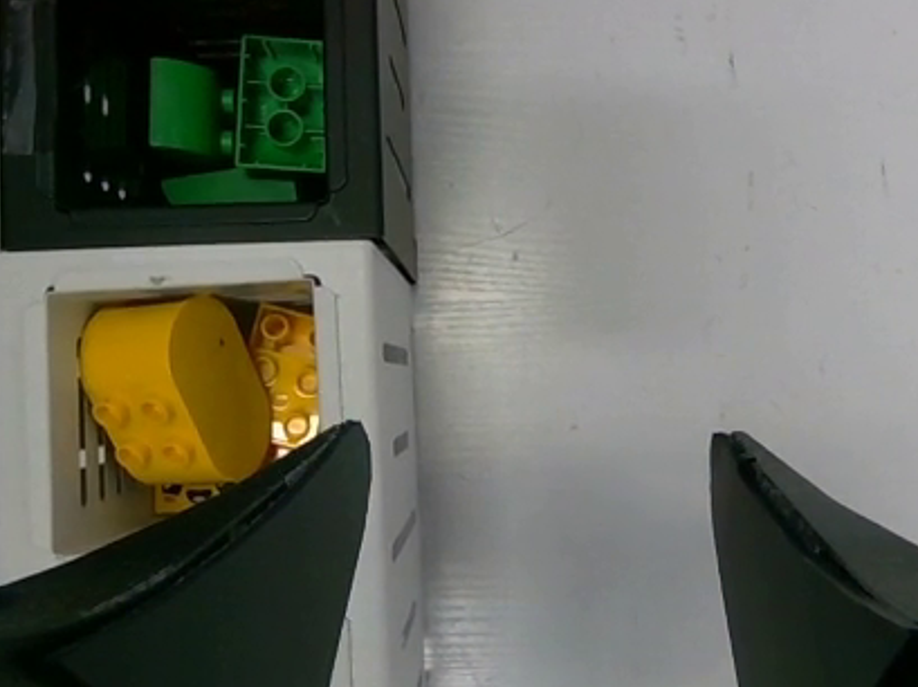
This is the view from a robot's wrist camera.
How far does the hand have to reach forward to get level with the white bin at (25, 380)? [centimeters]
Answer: The remaining forward travel before the fingers are even with the white bin at (25, 380) is 6.2 centimeters.
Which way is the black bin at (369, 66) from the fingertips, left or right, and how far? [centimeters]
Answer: The lateral shift required before the jaws line up with the black bin at (369, 66) is 5.5 centimeters to the left.
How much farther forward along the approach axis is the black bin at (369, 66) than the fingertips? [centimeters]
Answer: Looking down the gripper's axis, the fingertips are behind the black bin at (369, 66) by 14.2 centimeters.
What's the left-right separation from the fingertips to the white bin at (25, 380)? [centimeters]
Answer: The left/right displacement of the white bin at (25, 380) relative to the tool tip is 14.6 centimeters to the left.
